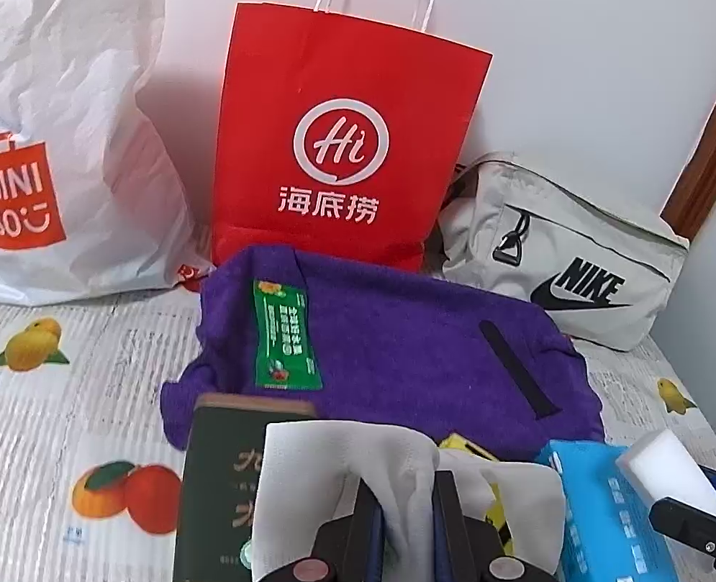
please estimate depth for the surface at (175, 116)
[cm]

I'd estimate 44.6 cm.

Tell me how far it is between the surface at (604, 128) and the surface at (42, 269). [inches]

They're about 27.6 in apart.

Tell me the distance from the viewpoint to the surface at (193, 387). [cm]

27.1 cm or so.

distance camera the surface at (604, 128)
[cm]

54.7 cm from the camera.

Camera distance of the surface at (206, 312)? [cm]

About 36.0 cm from the camera.

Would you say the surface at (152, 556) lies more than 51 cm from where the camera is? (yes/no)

No

